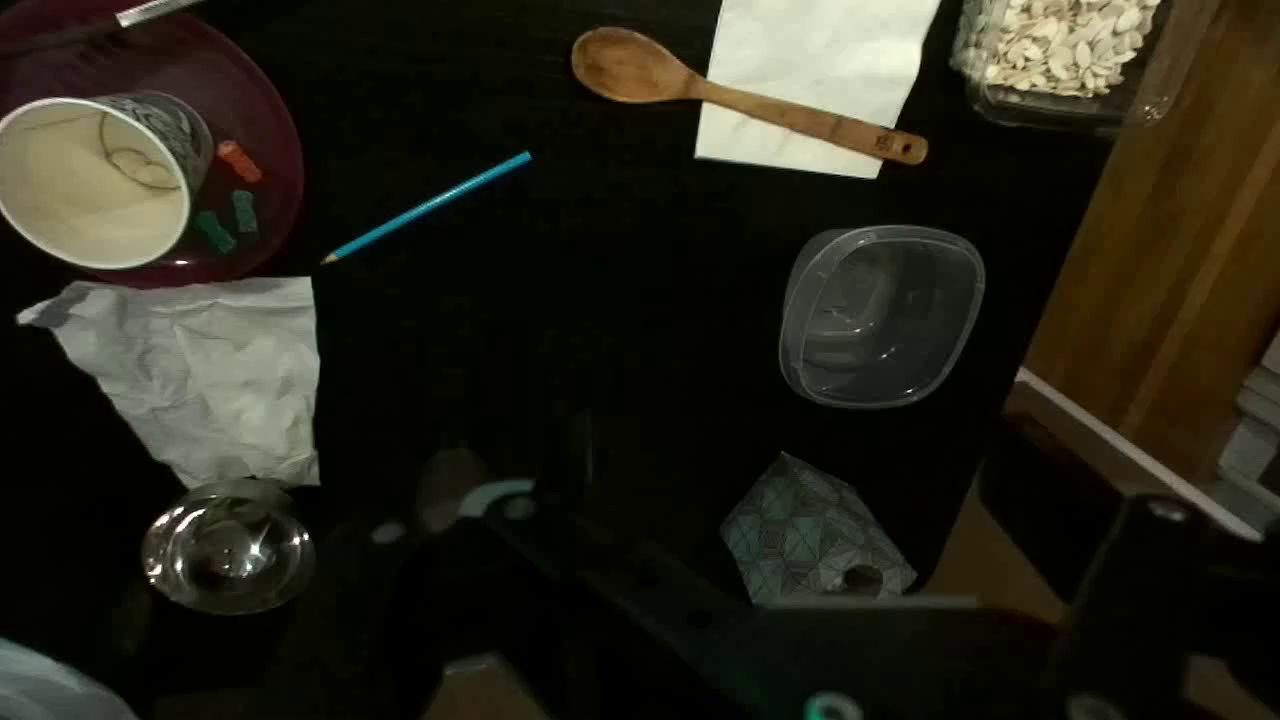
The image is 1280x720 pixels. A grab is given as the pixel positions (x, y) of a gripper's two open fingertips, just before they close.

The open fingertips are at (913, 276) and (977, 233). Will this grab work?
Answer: Yes

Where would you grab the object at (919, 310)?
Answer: [[888, 260], [915, 194]]

